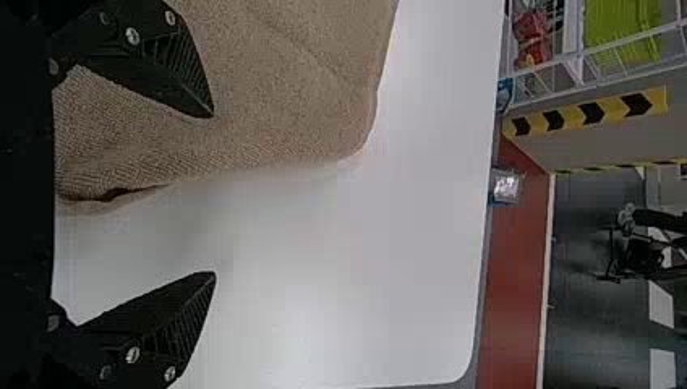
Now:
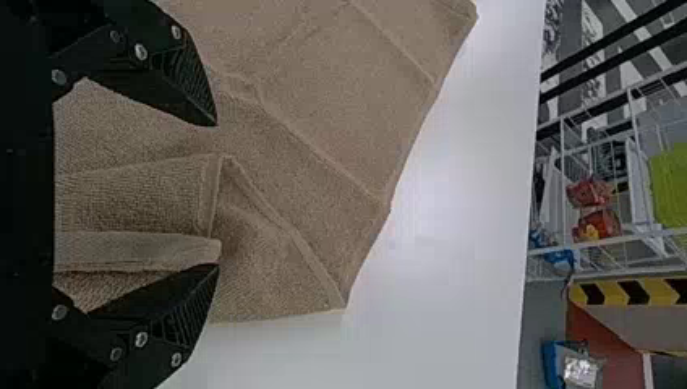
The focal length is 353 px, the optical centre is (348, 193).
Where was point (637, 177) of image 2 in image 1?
[573, 7]
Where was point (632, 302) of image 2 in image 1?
[550, 128]
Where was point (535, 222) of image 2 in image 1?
hidden
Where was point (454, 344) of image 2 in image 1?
[458, 76]
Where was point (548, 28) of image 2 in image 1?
out of view
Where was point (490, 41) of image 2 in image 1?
out of view
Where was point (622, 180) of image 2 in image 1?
[559, 18]
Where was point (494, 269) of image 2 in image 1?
[481, 30]
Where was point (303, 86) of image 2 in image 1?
out of view
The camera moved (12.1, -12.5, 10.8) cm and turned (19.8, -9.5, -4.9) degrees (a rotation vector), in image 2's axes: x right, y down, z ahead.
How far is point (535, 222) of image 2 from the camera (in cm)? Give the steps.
Match in image 1: hidden, so can't triangulate
Depth by eye ≈ 169.4 cm
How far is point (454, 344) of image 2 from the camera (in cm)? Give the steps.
Match in image 1: (458, 76)
Lens distortion: small
With the camera's turn undone = (458, 76) rotated by (-19.8, 9.5, 4.9) degrees = (524, 211)
Shift in y = 211 - 344 = -133 px
Pixels from centre = 211 - 193 = 18 px
Depth = (focal length × move down - pixels from centre × move ahead) / shift = (353 × (-12.5) - 18 × 10.8) / (-133) = (-4412.5 - 194.4) / (-133) = -4606.9 / (-133) = 34.6 cm
